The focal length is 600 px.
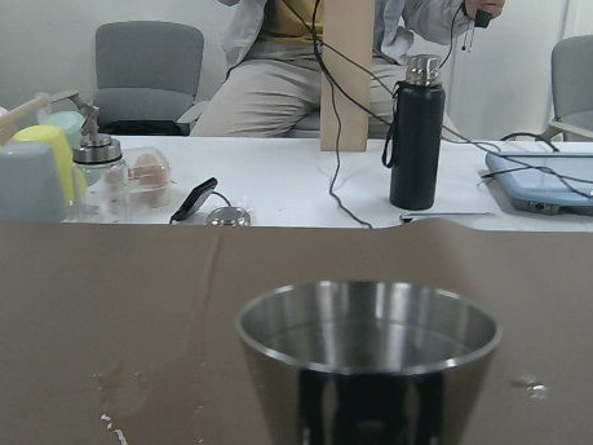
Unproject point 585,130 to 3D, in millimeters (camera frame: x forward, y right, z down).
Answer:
(1943, 948, -303)

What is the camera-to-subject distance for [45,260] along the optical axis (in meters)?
0.54

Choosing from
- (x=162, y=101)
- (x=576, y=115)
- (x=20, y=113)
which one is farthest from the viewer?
(x=162, y=101)

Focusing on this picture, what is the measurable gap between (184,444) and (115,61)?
2089 millimetres

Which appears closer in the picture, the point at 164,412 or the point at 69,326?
the point at 164,412

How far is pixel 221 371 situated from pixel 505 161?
796mm

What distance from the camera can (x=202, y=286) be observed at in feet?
1.64

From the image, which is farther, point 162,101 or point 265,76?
point 162,101

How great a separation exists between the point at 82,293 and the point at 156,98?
5.976 feet

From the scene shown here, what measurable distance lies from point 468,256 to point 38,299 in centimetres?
36.8

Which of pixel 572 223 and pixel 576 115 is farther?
pixel 576 115

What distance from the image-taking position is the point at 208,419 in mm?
358

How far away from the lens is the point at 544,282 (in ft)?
1.67

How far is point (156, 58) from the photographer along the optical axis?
7.192ft

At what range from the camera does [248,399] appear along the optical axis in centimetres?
37.4

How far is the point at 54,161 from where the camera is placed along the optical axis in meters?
0.67

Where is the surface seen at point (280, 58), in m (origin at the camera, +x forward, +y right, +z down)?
(1.513, -0.039, -0.415)

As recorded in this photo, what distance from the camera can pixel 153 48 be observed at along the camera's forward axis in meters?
2.18

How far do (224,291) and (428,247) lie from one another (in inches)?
7.75

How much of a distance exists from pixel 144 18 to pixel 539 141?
165.2 cm

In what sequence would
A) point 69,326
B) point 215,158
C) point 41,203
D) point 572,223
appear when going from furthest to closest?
point 215,158
point 572,223
point 41,203
point 69,326

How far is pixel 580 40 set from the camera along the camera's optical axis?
1916mm

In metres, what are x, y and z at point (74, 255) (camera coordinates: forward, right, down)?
(0.546, -0.200, 0.030)
